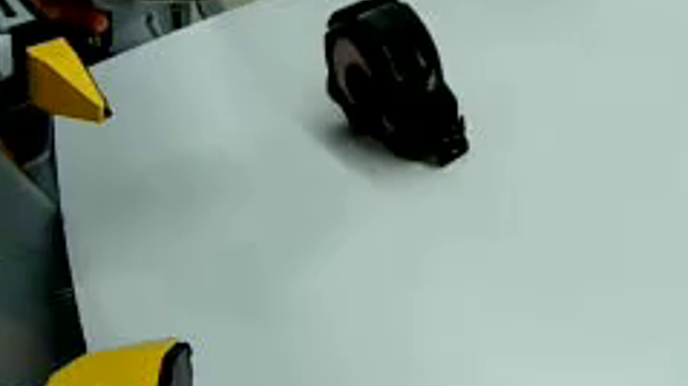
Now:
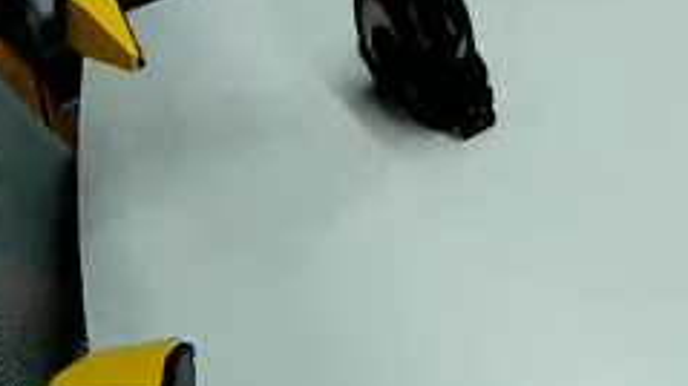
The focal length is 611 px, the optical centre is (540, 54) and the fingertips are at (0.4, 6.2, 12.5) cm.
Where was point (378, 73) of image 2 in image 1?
[351, 110]
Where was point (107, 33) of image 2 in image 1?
[73, 86]
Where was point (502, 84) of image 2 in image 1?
[471, 115]
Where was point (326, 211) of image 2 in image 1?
[313, 243]
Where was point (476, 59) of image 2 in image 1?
[446, 91]
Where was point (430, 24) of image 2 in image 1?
[402, 60]
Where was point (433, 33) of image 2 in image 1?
[405, 68]
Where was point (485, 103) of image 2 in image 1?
[457, 132]
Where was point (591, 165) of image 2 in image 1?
[562, 183]
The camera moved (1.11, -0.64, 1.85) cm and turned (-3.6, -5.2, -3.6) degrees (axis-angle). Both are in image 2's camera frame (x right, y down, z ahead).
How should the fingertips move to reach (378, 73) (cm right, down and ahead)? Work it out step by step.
Same point in image 1: (351, 110)
Lens distortion: too large to triangulate
Estimated depth: about 36.4 cm
Right of the camera: about -9.9 cm
Down from the camera: about 1.1 cm
From the fingertips = (right, down, depth) - fingertips = (-9.9, 1.1, 36.4) - (0.4, 6.2, 12.5) = (-10.3, -5.1, 23.9) cm
Between the fingers? no
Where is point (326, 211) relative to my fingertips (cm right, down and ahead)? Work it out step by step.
Same point in image 1: (313, 243)
Lens distortion: too large to triangulate
Estimated depth: about 27.8 cm
Right of the camera: about -10.4 cm
Down from the camera: about 7.6 cm
From the fingertips = (right, down, depth) - fingertips = (-10.4, 7.6, 27.8) - (0.4, 6.2, 12.5) = (-10.8, 1.4, 15.3) cm
Between the fingers? no
